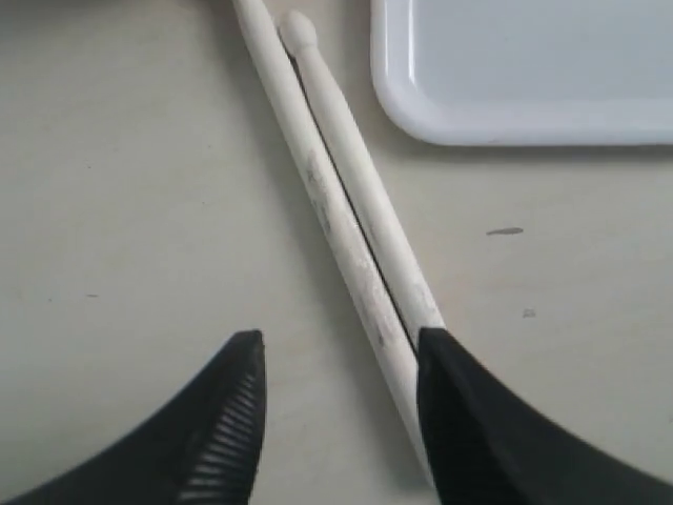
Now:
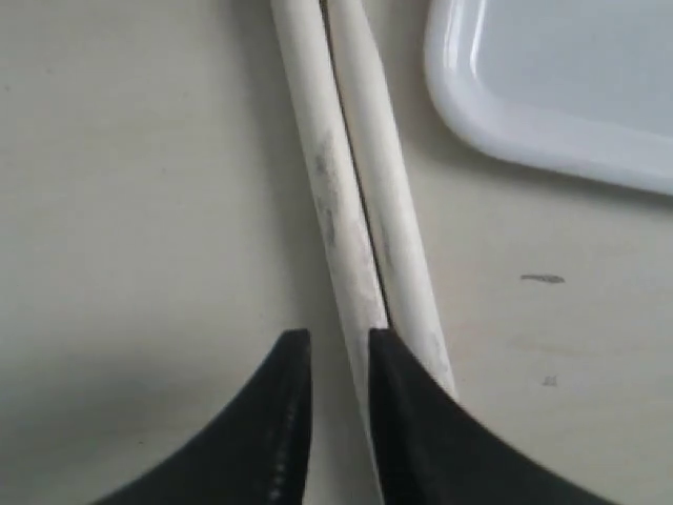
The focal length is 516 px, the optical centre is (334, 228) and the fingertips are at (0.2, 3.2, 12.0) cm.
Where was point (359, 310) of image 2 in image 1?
[358, 276]
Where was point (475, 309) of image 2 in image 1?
[452, 263]
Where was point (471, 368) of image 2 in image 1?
[460, 311]
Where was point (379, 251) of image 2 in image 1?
[365, 230]
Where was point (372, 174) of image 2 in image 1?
[349, 174]
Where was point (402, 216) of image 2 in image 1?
[377, 201]
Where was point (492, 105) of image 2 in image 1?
[434, 106]
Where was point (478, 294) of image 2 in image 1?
[453, 250]
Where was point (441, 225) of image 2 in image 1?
[411, 203]
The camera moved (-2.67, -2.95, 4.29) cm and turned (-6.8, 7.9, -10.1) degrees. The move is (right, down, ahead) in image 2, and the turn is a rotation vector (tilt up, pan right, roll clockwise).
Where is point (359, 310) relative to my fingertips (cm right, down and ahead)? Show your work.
In image 1: (358, 276)
Lens distortion: small
Without the rotation = (358, 276) rotated by (6.8, -7.9, 10.1) degrees = (284, 212)
Disparity in y = 212 − 310 = -98 px
Pixels from centre = 212 − 228 = -16 px
Depth = (focal length × move down − pixels from centre × move ahead) ÷ disparity = (516 × (-2.95) − (-16) × 4.29) ÷ (-98) = (-1522.2 − (-68.64)) ÷ (-98) = -1453.56 ÷ (-98) = 14.8 cm
Right of the camera = (x − centre x) × depth ÷ focal length = (359 − 334) × 14.8 ÷ 516 = 0.7 cm
Down from the camera = (y − centre y) × depth ÷ focal length = (310 − 228) × 14.8 ÷ 516 = 2.4 cm
Offset = (right, down, depth) − fingertips = (0.7, 2.4, 14.8) − (0.2, 3.2, 12.0) = (0.5, -0.8, 2.8) cm
Between the fingers? no
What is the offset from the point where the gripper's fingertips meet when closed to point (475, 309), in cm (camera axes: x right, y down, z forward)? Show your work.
In image 1: (452, 263)
Lens distortion: small
Without the rotation = (452, 263) rotated by (6.8, -7.9, 10.1) degrees = (377, 215)
Disparity in x = 377 − 475 = -98 px
Pixels from centre = 377 − 334 = 43 px
Depth = (focal length × move right − pixels from centre × move ahead) ÷ disparity = (516 × (-2.67) − 43 × 4.29) ÷ (-98) = (-1377.72 − 184.47) ÷ (-98) = -1562.19 ÷ (-98) = 15.9 cm
Right of the camera = (x − centre x) × depth ÷ focal length = (475 − 334) × 15.9 ÷ 516 = 4.3 cm
Down from the camera = (y − centre y) × depth ÷ focal length = (309 − 228) × 15.9 ÷ 516 = 2.5 cm
Offset = (right, down, depth) − fingertips = (4.3, 2.5, 15.9) − (0.2, 3.2, 12.0) = (4.1, -0.7, 3.9) cm
Between the fingers? no
